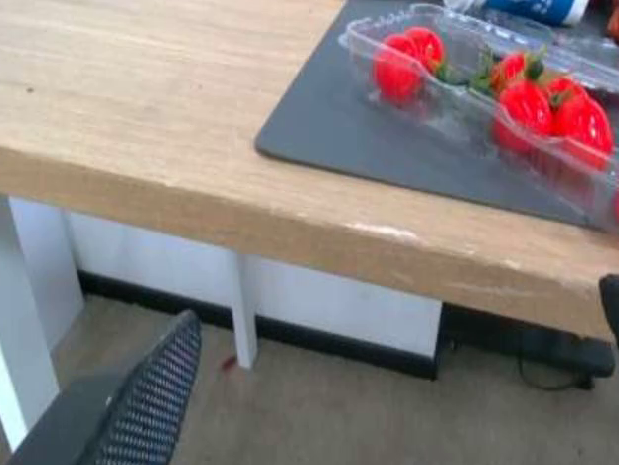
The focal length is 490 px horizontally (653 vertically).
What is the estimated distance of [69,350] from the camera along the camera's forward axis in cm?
115.5

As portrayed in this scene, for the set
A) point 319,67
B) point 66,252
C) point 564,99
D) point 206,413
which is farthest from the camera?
point 66,252

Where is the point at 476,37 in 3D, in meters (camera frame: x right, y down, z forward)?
(0.110, -0.096, 0.312)

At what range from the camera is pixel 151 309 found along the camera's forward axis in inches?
49.05

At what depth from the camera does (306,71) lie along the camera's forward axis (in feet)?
1.059

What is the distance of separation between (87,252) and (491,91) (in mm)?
1161

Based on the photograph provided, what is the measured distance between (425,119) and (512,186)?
0.055 meters

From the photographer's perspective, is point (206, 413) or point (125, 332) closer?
point (206, 413)

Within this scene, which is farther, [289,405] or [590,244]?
[289,405]

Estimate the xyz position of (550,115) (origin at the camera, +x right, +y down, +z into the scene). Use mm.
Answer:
(122, -44, 234)

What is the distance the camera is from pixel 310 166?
24.2cm

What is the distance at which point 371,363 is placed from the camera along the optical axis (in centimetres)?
112.0

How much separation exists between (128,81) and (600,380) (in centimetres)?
118.4

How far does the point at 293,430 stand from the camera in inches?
39.40

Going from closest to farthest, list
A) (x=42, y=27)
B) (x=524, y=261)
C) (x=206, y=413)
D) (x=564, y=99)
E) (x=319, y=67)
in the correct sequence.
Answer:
(x=524, y=261) < (x=564, y=99) < (x=319, y=67) < (x=42, y=27) < (x=206, y=413)

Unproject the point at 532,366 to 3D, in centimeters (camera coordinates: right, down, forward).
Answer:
(54.9, 24.7, 112.4)

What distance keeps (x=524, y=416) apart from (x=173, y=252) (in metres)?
0.852

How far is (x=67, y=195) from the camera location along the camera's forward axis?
246 mm

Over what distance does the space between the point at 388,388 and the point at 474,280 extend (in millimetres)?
919

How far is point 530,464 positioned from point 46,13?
994mm

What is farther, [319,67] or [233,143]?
[319,67]

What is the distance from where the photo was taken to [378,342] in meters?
1.105

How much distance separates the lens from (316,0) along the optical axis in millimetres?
441
